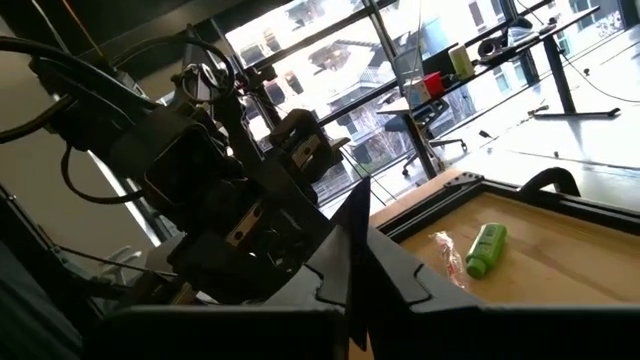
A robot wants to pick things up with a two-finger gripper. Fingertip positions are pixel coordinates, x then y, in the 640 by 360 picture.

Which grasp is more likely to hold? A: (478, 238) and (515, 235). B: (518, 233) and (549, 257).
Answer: A

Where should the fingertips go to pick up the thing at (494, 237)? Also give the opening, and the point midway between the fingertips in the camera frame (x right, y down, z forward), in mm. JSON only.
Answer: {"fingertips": [[464, 251], [520, 249]], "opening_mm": 77, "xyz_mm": [237, 102, 466]}

